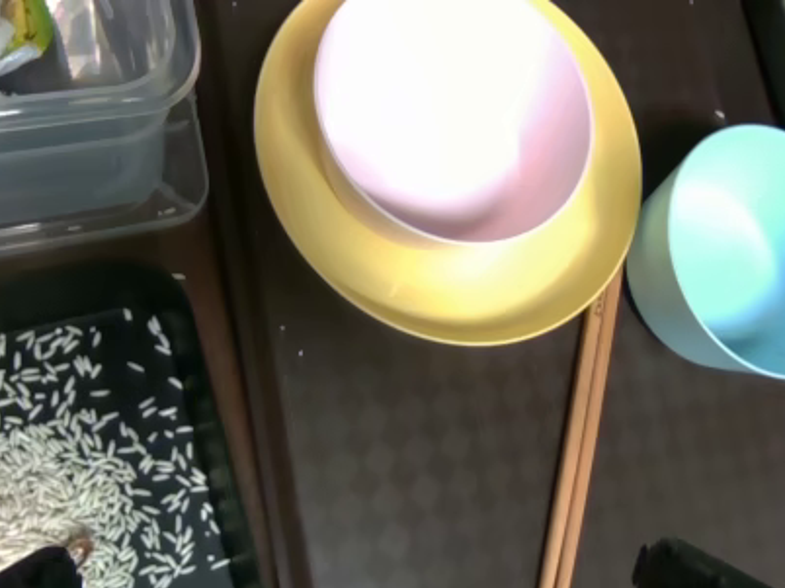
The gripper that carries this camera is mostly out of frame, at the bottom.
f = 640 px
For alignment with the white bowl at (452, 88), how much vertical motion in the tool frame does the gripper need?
up 5.2 cm

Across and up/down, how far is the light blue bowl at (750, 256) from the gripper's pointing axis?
right 21.0 cm, down 2.9 cm

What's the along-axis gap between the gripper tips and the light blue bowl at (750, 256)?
25.1 cm

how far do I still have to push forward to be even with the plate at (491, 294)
20.7 cm

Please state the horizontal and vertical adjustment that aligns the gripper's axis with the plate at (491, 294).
right 6.4 cm, down 3.3 cm

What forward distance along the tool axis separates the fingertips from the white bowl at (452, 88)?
26.0 cm

